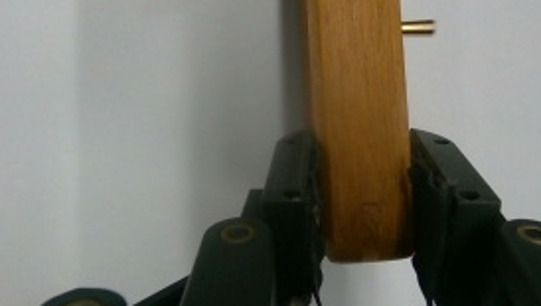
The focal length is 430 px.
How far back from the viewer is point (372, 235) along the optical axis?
92 millimetres

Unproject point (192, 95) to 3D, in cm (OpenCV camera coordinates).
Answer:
(-3.3, -2.5, 19.2)

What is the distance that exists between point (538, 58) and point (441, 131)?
11.0 centimetres

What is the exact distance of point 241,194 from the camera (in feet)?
0.651

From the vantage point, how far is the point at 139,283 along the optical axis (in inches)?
7.11

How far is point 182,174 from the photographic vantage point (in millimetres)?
189

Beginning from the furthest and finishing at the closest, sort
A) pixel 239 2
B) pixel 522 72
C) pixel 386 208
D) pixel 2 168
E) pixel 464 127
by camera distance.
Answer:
1. pixel 522 72
2. pixel 464 127
3. pixel 239 2
4. pixel 2 168
5. pixel 386 208

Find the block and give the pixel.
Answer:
[356, 60]

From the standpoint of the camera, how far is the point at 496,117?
0.263 m

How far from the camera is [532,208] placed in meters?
0.272

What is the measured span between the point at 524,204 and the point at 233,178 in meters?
0.200

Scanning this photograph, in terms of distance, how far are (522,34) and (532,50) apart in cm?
1.4

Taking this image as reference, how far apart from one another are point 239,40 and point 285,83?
0.029 m

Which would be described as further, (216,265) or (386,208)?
(386,208)

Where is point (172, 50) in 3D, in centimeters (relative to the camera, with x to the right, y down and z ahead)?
(-4.2, -4.4, 19.0)

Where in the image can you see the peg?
(417,26)

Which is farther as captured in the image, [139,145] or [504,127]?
[504,127]

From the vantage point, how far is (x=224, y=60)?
0.651 feet

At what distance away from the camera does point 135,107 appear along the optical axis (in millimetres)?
184
